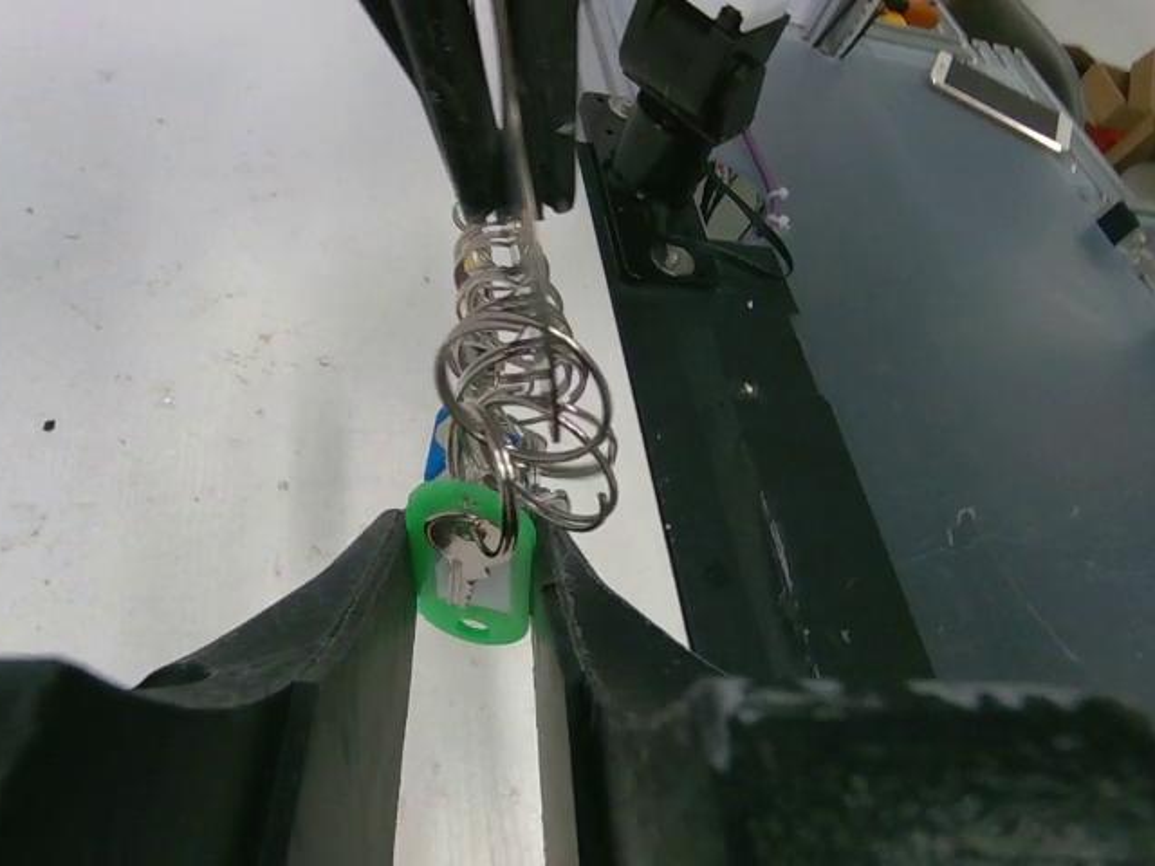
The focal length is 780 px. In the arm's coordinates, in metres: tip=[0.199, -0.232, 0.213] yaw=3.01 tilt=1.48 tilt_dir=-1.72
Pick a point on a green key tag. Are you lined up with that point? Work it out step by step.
Green key tag: pixel (488, 621)
Going straight down, the gripper lands at: (476, 531)
Error right in the image ≈ 0.002 m
Error up in the image ≈ -0.018 m
Image right, in the arm's axes = (cos(yaw), sin(yaw)) = (cos(3.01), sin(3.01)) = (-0.991, 0.131)
Image up, in the arm's axes = (-sin(yaw), cos(yaw)) = (-0.131, -0.991)
Move = error right · image right + error up · image up = 0.002 · (-0.991, 0.131) + (-0.018) · (-0.131, -0.991) = (0.000, 0.018) m
Target = tip + move = (0.199, -0.232) + (0.000, 0.018) = (0.199, -0.214) m
Distance to move = √(0.000² + 0.018²) = 0.018 m
Lined up (within 0.02 m)? 0.018 < 0.02, so yes
